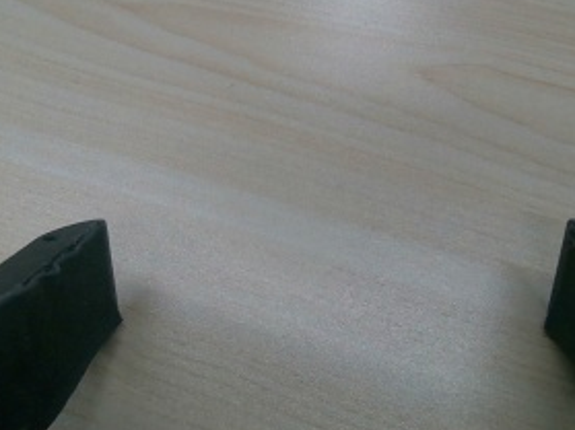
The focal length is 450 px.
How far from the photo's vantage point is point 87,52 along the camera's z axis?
16.0 centimetres

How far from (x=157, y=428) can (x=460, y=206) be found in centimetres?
10.2

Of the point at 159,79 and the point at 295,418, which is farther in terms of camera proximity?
the point at 159,79

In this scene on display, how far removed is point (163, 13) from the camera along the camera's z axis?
0.168 meters

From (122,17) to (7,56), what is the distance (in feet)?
0.142

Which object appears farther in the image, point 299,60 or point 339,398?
point 299,60

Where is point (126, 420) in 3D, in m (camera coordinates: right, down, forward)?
(-0.039, 0.050, 0.109)

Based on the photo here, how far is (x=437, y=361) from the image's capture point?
0.115m

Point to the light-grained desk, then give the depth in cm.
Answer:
[318, 110], 14.8 cm

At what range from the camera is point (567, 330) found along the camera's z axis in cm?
8.9

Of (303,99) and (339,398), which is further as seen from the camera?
(303,99)

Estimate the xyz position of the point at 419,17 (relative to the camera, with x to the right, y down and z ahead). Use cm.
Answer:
(5.0, -7.5, 16.7)

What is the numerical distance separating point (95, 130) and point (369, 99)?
91mm

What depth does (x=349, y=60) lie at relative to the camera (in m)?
0.157

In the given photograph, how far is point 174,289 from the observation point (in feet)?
0.403

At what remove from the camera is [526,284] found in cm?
12.3

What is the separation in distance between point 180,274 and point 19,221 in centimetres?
5.2

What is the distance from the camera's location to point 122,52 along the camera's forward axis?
0.523 feet
